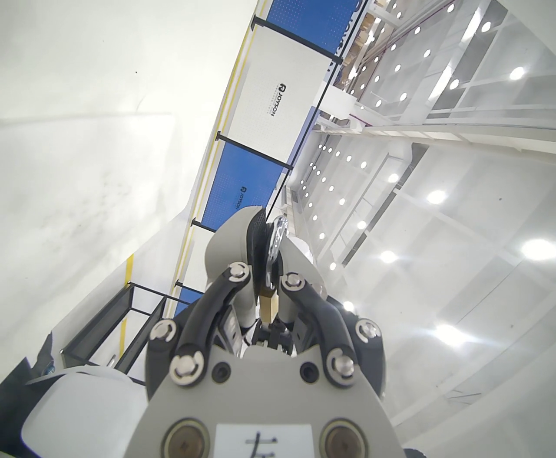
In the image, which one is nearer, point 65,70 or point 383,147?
point 65,70

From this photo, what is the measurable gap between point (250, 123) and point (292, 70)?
84.6cm

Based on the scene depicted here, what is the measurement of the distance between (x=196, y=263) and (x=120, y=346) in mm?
1915

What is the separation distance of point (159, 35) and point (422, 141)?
37.980 ft

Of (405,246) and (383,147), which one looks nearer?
(405,246)

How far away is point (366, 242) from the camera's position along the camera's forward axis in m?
9.687

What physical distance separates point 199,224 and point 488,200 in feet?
30.307

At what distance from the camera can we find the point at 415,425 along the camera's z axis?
239.68 inches

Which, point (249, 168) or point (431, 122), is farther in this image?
point (431, 122)

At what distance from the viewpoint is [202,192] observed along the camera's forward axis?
347.4 cm

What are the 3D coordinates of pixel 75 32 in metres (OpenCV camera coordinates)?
(-0.152, -0.153, 0.139)

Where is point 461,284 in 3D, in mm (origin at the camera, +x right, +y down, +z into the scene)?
(6419, 1841, 6611)

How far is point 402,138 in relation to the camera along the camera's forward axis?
9.798m

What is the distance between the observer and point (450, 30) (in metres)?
7.464

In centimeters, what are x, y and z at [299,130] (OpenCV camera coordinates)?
(40.6, -141.4, 293.3)

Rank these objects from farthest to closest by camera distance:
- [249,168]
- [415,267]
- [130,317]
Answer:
1. [415,267]
2. [249,168]
3. [130,317]

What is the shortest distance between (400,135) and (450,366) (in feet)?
30.898

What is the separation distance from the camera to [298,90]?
270.0cm

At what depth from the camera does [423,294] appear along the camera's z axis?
24.308ft

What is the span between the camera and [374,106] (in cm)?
1086.6

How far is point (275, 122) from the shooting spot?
290.8 centimetres

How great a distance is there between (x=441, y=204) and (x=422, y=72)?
6.306 meters

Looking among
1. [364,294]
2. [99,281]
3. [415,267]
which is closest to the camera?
[99,281]
